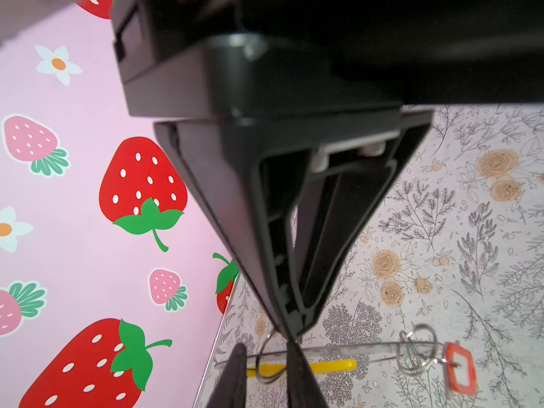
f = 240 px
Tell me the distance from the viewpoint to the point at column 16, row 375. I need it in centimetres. Its depth is about 34.3 cm.
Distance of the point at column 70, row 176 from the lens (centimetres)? Its depth is about 42.4 cm.
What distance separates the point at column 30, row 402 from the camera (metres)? The depth is 0.348 m.
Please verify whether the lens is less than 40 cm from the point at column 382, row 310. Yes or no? yes
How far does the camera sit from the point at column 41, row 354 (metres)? Somewhere near 0.365 m.
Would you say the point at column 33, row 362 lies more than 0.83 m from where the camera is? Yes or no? no
